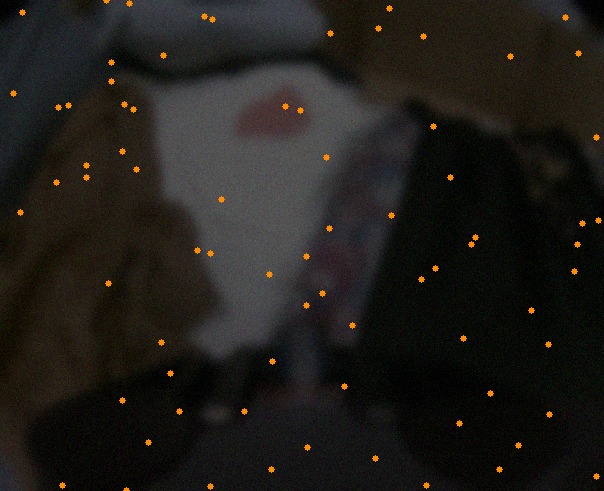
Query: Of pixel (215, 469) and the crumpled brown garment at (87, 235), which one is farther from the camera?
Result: The crumpled brown garment at (87, 235)
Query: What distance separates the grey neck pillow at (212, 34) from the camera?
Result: 211 mm
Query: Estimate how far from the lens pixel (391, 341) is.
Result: 149 mm
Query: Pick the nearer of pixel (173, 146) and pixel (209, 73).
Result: Pixel (173, 146)
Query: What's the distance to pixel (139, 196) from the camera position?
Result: 188 mm
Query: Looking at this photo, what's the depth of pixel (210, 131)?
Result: 226 mm
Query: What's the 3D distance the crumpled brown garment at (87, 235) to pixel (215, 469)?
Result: 192 mm
